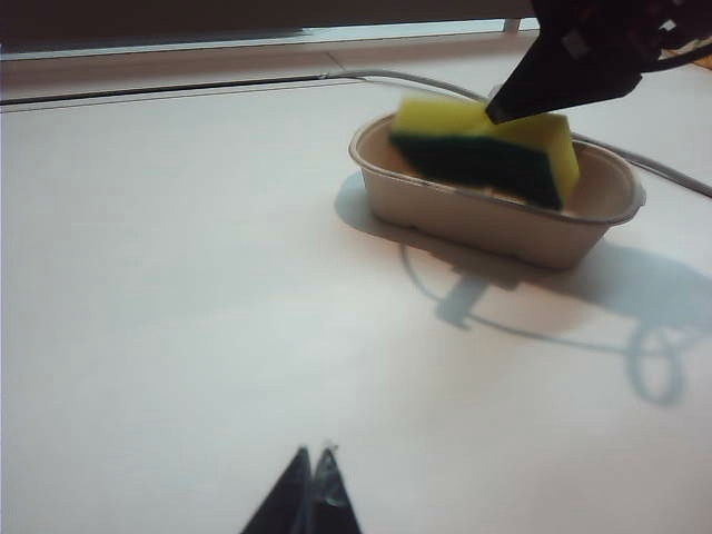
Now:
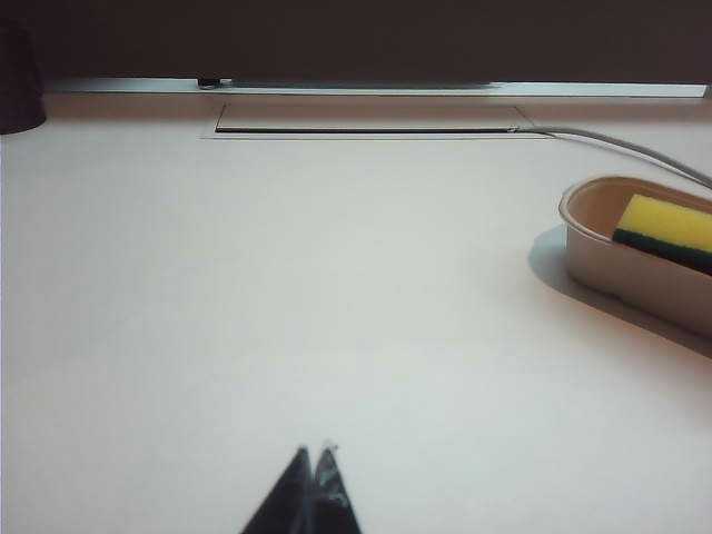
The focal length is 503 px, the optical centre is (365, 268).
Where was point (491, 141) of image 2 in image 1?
[302, 90]
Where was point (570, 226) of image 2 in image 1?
[360, 166]
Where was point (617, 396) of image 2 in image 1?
[413, 321]
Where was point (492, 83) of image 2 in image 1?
[304, 30]
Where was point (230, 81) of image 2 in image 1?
[1, 49]
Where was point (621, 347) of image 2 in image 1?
[418, 275]
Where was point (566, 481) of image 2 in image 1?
[362, 411]
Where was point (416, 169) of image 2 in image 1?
[222, 126]
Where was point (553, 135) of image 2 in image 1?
[362, 78]
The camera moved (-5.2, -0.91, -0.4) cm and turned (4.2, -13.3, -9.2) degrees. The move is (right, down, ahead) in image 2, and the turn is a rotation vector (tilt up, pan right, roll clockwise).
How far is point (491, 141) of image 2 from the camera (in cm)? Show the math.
In image 1: (302, 90)
Lens distortion: small
Corrected for the turn = (302, 90) rotated by (-4.2, 13.3, 9.2) degrees = (445, 132)
Parallax in x = 445 - 491 = -46 px
Pixels from centre = 445 - 365 = 80 px
Depth = (focal length * move right - pixels from centre * move ahead) / parallax = (503 * (-5.2) - 80 * (-0.4)) / (-46) = (-2615.6 - (-32)) / (-46) = -2583.6 / (-46) = 56.2 cm
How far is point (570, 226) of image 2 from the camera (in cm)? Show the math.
In image 1: (360, 166)
Lens distortion: small
Corrected for the turn = (360, 166) rotated by (-4.2, 13.3, 9.2) degrees = (491, 212)
Parallax in x = 491 - 570 = -79 px
Pixels from centre = 491 - 365 = 126 px
Depth = (focal length * move right - pixels from centre * move ahead) / parallax = (503 * (-5.2) - 126 * (-0.4)) / (-79) = (-2615.6 - (-50.4)) / (-79) = -2565.2 / (-79) = 32.5 cm
